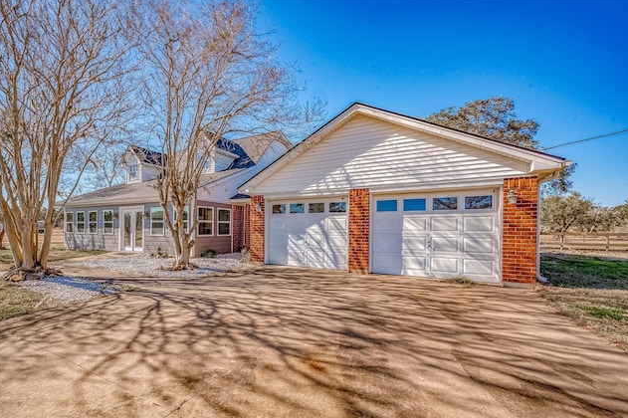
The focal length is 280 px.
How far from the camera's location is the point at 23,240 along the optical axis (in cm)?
748

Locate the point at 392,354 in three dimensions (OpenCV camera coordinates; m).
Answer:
(0.93, 1.73, 3.35)

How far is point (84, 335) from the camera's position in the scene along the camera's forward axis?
154 inches

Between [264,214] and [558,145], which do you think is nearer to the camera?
[264,214]

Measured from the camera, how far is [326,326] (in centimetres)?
427

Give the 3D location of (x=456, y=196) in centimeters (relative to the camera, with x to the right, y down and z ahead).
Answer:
(394, -34, 783)

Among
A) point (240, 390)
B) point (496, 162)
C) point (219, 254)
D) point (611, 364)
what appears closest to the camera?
point (240, 390)

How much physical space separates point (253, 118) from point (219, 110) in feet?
3.55

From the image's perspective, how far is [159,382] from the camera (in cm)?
275

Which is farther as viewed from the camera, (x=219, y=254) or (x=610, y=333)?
(x=219, y=254)

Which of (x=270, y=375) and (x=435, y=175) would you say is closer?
(x=270, y=375)

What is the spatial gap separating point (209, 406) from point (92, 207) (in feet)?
59.1

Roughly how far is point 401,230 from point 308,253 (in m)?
3.37

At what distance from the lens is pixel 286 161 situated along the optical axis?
10.1 m

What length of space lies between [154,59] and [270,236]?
22.2 ft

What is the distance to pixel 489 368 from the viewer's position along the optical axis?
3.04 m

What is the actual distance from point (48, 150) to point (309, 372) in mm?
9390

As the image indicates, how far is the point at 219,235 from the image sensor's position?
13.8 m

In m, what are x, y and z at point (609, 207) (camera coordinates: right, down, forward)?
(30.33, -0.15, 29.09)

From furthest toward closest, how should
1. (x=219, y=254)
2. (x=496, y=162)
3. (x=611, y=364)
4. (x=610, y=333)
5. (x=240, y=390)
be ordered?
(x=219, y=254)
(x=496, y=162)
(x=610, y=333)
(x=611, y=364)
(x=240, y=390)

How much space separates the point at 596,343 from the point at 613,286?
511cm

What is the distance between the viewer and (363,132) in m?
9.03

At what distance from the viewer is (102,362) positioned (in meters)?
3.15
